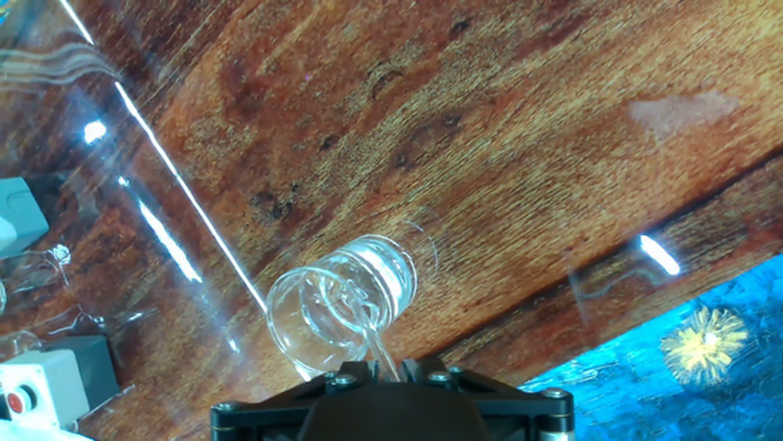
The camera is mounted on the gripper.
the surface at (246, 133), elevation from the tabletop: 0.0 centimetres.
